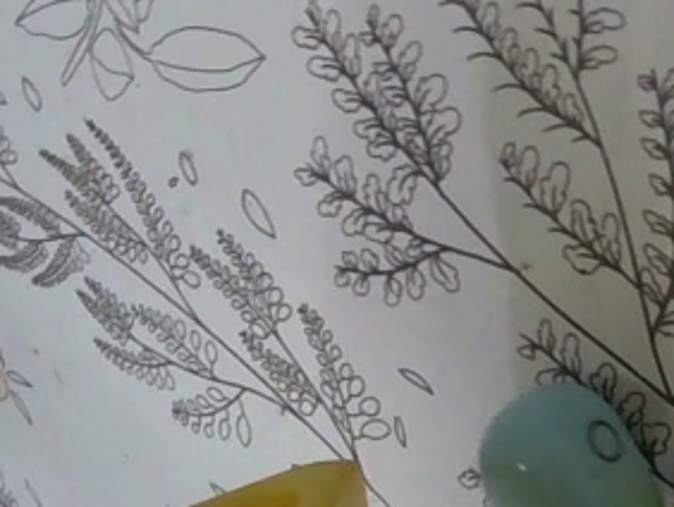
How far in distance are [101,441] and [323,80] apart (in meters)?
0.082

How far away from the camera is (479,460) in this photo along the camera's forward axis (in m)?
0.101

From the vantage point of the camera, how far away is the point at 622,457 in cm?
9.2

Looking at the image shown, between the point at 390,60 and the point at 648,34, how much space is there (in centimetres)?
3.1

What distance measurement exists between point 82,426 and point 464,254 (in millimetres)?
88

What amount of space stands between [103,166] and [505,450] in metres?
0.075

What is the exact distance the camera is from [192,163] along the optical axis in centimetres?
12.8

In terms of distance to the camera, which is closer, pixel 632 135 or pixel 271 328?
pixel 632 135

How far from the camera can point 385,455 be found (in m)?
0.120

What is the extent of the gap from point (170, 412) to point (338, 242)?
0.157ft

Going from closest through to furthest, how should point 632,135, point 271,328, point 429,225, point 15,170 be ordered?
point 632,135, point 429,225, point 271,328, point 15,170

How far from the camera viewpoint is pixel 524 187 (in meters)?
0.095

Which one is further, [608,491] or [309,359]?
[309,359]

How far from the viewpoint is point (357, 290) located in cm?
11.5

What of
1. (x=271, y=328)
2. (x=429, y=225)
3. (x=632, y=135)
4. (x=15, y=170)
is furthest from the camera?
(x=15, y=170)

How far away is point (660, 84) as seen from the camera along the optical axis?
0.081 m

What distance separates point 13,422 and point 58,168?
55 mm

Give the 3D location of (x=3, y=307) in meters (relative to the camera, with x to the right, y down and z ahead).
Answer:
(-0.055, 0.008, 0.172)

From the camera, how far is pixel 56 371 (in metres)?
0.167

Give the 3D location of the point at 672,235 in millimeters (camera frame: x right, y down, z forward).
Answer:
(32, -1, 85)

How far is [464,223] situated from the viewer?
0.101 metres

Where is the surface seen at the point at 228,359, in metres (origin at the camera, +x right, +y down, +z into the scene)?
(-0.014, 0.014, 0.135)

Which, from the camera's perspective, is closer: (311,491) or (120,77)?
(311,491)
